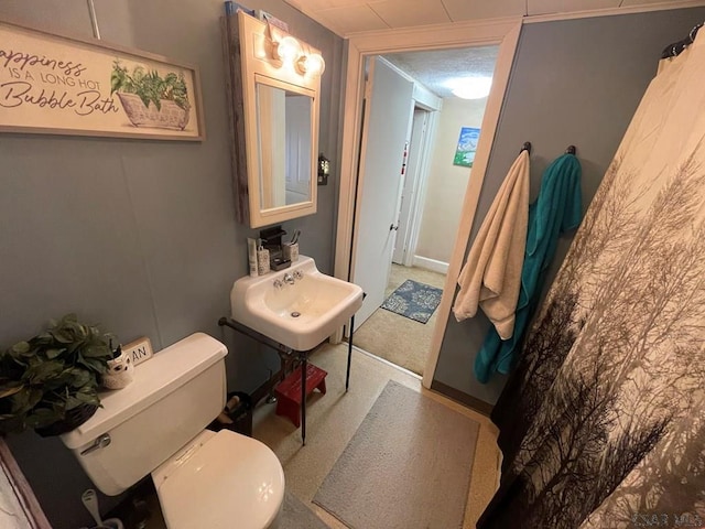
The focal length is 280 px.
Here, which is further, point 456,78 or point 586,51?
point 456,78

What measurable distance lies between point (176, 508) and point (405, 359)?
1.70 m

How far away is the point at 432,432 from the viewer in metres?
1.73

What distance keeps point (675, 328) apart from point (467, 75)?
2336 mm

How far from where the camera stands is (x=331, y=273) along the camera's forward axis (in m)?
2.18

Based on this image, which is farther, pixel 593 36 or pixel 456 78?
pixel 456 78

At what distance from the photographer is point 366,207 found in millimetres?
2100

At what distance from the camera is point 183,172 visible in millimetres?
1071

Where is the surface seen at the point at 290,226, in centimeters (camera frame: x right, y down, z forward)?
(-37, -22, 167)

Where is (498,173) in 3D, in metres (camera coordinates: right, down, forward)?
(0.73, -0.46, 1.43)

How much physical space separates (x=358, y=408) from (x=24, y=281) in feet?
5.50

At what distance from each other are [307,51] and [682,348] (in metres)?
1.62

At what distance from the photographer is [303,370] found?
4.50 ft

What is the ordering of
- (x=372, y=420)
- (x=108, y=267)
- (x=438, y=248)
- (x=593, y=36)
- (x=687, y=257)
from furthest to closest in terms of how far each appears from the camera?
1. (x=438, y=248)
2. (x=372, y=420)
3. (x=593, y=36)
4. (x=108, y=267)
5. (x=687, y=257)

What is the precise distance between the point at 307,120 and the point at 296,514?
1.91m

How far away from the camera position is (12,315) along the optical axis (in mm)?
786

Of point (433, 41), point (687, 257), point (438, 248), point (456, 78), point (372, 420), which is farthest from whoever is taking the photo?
point (438, 248)

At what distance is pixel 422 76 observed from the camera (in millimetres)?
2418

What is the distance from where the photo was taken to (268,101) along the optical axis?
1271 mm

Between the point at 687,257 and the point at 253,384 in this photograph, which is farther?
the point at 253,384

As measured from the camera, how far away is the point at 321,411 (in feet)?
5.92

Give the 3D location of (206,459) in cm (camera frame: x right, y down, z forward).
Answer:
(-57, 75, 111)

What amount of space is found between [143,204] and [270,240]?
0.62 metres
